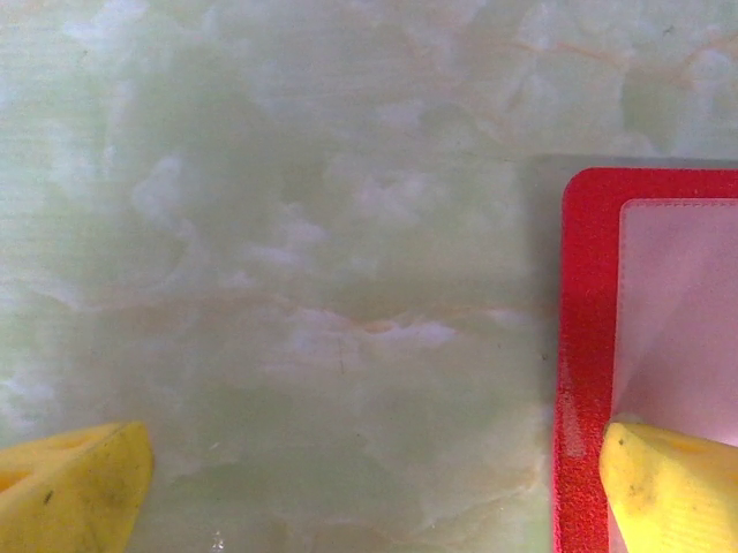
distance camera to the card holder located at (586, 346)	9.3 cm.
estimated depth of the surface at (504, 67)	10.3 cm.
the surface at (683, 95) distance from lens	10.3 cm.
distance camera to the surface at (517, 301)	9.9 cm.
the surface at (255, 283) distance from lens	9.8 cm.
depth to the surface at (706, 42)	10.4 cm.
the surface at (73, 436) depth (from camera)	8.4 cm.
